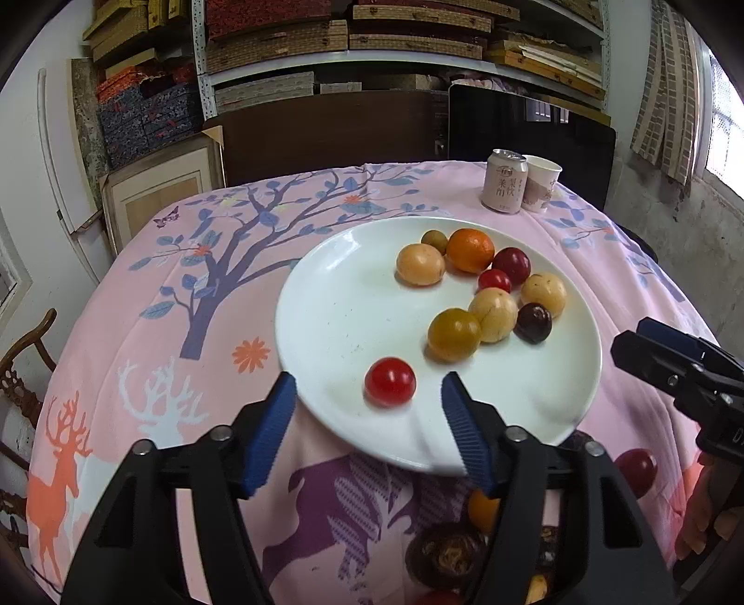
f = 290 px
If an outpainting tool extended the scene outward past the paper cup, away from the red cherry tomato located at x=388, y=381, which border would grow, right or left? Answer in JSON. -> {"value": "right"}
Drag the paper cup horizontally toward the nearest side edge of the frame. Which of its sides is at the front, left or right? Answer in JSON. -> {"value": "right"}
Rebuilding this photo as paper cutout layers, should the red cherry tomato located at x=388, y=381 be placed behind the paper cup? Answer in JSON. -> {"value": "no"}
